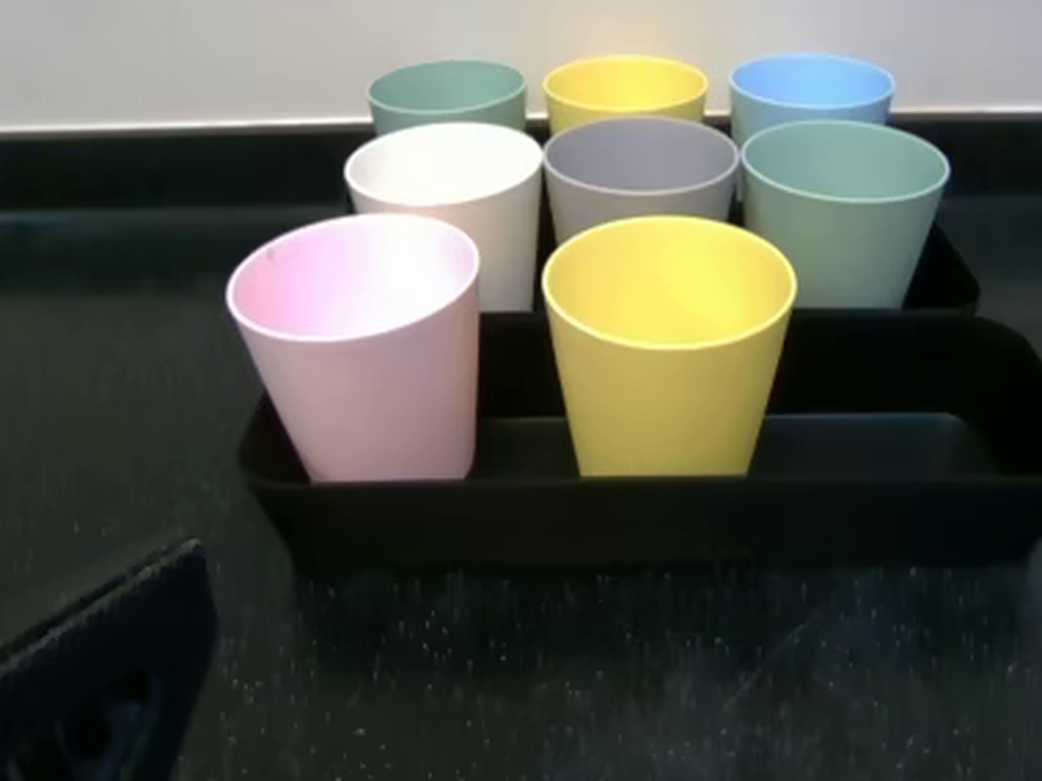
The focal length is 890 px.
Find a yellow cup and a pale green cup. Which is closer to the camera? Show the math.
Yellow cup: at (672, 287), depth: about 29.5 cm
Pale green cup: at (848, 177), depth: about 35.7 cm
Compare the depths: 29.5 < 35.7
Closer to the camera: yellow cup
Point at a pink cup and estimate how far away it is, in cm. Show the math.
Position in the image: (353, 290)
Edges: (354, 218), (354, 479)
Size in pixels = 479 - 218 = 261 px
Actual size: about 8.2 cm
Distance from the camera = focal length * actual size / size in pixels = 890 * 8.2 / 261 = 28.0 cm
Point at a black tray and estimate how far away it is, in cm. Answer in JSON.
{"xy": [922, 455], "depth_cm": 32.2}
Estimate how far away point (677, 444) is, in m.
0.255
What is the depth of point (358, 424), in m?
0.257
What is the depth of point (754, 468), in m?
0.319
